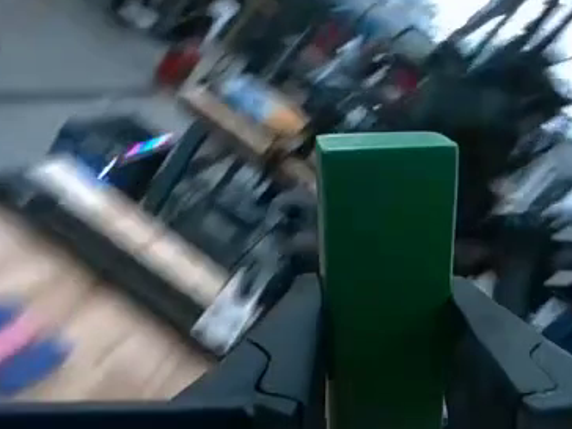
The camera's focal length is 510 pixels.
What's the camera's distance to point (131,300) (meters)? 0.620 m.
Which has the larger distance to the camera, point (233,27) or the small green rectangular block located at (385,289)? Point (233,27).
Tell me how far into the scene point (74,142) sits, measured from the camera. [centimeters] 173.7 cm.
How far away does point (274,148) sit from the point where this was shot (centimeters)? 167.6 cm.
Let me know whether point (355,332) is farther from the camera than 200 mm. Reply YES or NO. NO.
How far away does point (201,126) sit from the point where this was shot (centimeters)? 164.8 cm.
